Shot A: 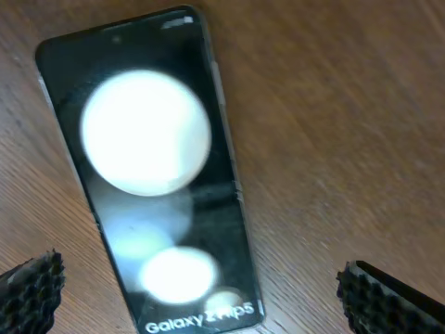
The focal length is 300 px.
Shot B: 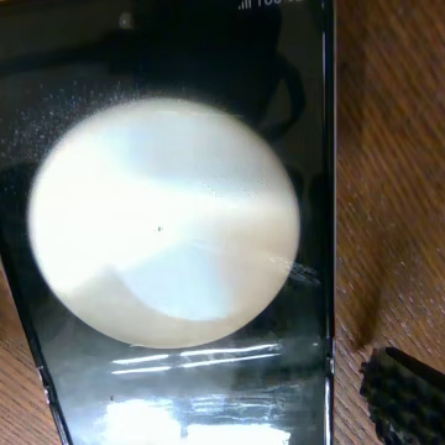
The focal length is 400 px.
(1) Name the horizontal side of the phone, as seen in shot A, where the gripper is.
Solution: right
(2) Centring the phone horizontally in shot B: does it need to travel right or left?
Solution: right
